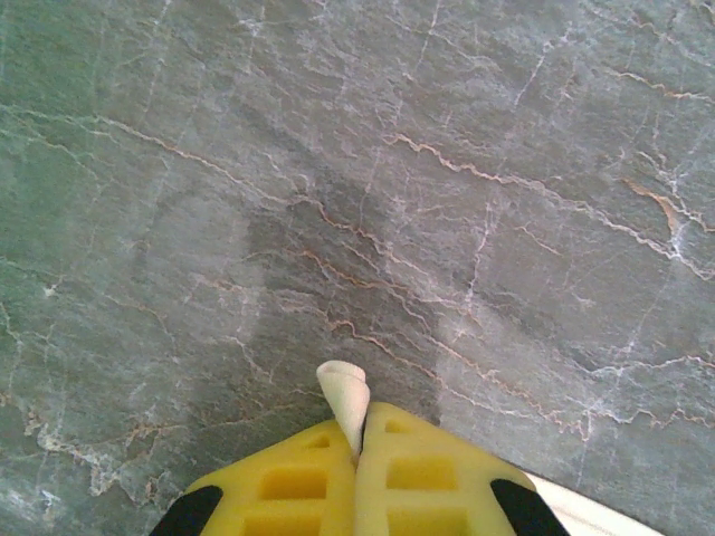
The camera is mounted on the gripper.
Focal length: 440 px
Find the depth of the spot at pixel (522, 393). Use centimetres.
9.9
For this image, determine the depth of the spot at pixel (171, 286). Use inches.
3.6
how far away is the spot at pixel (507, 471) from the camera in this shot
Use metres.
0.065
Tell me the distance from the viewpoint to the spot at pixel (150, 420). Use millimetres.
93
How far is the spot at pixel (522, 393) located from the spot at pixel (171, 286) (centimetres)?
8.0
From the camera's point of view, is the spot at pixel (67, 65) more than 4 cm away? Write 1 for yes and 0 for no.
1
